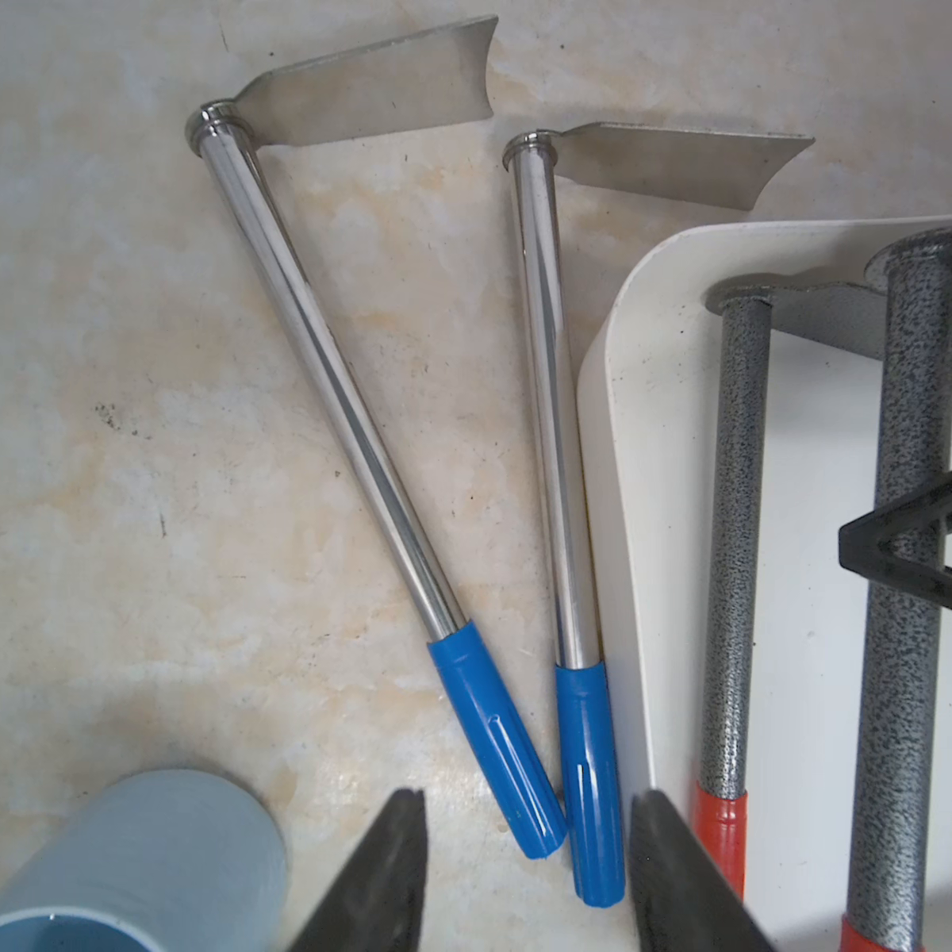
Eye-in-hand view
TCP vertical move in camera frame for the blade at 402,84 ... up
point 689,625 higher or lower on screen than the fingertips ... higher
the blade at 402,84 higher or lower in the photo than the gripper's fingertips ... higher
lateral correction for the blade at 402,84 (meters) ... left: 0.046
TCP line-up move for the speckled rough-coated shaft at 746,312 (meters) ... right: 0.110; up: 0.046
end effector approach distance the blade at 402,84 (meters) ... 0.229
